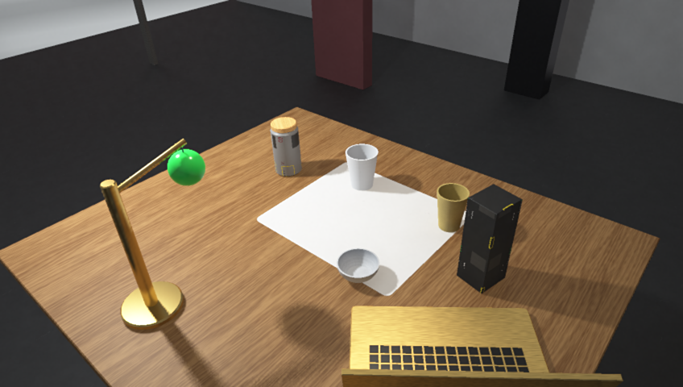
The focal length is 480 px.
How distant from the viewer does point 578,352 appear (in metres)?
0.838

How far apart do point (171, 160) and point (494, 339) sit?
25.72 inches

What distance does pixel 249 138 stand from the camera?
1.521 m

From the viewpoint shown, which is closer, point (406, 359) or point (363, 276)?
point (406, 359)

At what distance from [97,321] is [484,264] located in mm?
750

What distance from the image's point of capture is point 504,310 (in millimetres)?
905

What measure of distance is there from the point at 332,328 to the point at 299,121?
87.2 centimetres

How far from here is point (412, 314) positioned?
0.903 metres

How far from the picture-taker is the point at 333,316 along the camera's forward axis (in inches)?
36.25

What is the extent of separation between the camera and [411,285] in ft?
3.215

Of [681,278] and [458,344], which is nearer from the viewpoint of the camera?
[458,344]

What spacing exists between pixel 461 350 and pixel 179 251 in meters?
0.644

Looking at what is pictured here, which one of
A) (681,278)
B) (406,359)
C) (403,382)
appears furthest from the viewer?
(681,278)

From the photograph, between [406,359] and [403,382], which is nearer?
[403,382]

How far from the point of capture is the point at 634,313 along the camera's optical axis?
1.743 meters

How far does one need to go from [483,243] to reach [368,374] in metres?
0.409

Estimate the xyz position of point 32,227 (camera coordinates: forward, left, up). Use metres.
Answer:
(2.269, 1.452, -0.161)

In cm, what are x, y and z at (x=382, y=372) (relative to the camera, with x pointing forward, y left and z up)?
(58.5, -5.0, -21.6)

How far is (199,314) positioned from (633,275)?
0.875 m

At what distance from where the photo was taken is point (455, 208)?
1.062 metres

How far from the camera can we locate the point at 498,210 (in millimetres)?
849

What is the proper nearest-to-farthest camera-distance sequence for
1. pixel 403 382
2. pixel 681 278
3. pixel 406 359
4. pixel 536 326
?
pixel 403 382, pixel 406 359, pixel 536 326, pixel 681 278

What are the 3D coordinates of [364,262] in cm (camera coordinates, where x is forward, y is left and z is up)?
(102.6, -4.9, -14.6)
